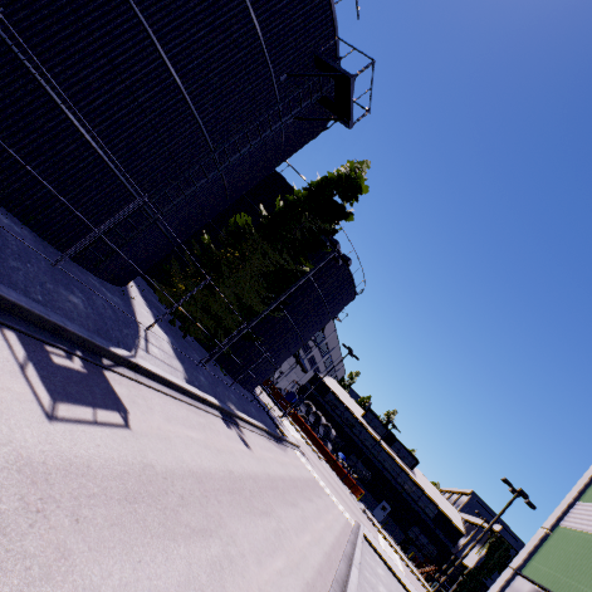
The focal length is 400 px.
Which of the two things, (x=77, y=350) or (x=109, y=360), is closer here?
(x=77, y=350)

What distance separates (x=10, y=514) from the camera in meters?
4.04

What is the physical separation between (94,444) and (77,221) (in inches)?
330

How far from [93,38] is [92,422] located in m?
9.54

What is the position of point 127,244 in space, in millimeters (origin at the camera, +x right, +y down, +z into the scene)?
(-6175, -1930, 14538)

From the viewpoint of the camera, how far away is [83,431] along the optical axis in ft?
20.8

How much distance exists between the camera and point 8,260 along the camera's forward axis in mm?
8710

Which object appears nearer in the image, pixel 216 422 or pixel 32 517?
pixel 32 517

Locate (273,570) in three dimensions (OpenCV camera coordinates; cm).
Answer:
(-51, 596, 926)

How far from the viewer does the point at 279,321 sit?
30.2m

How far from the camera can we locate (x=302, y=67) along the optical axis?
46.1 ft

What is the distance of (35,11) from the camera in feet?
30.2

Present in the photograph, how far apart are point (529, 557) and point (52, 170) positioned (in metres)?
25.3

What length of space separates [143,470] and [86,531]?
2.41m

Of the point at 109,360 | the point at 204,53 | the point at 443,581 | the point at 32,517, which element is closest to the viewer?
the point at 32,517

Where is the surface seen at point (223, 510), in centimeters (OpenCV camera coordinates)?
(-161, 467, 916)

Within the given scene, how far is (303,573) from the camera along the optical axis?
1100 cm

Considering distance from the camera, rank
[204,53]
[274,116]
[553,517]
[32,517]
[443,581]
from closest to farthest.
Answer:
1. [32,517]
2. [204,53]
3. [274,116]
4. [553,517]
5. [443,581]

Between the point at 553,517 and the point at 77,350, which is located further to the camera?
the point at 553,517

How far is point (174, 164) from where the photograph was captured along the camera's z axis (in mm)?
13238

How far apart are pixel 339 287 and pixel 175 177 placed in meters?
20.4

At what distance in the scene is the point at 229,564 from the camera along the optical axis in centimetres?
750

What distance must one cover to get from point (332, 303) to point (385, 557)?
18.2 metres
